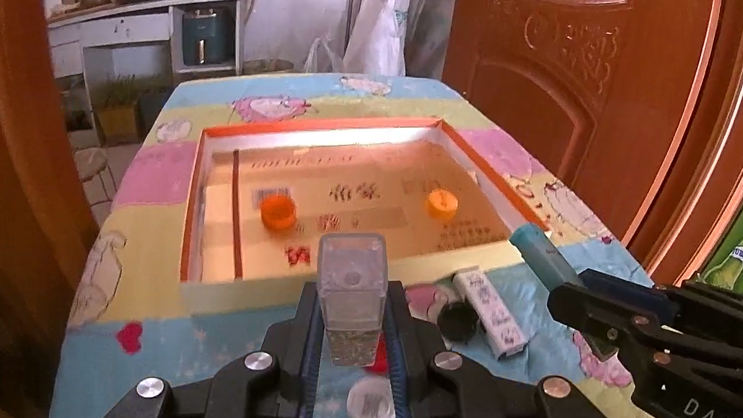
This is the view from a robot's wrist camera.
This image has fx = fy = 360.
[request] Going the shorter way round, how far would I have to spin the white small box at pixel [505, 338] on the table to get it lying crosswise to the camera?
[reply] Roughly 72°.
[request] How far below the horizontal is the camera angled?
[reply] Roughly 37°.
